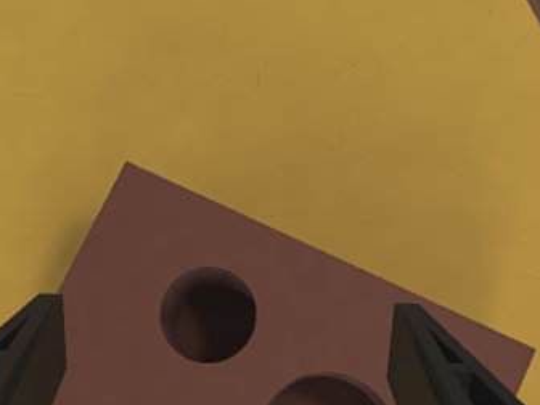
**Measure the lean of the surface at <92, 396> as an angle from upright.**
90°

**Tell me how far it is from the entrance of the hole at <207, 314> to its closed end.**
0.044 m

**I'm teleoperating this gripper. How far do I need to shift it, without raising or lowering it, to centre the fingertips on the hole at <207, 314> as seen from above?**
0.023 m

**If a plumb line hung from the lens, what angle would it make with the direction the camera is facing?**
14°

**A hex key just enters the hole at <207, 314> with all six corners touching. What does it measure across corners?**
0.032 m

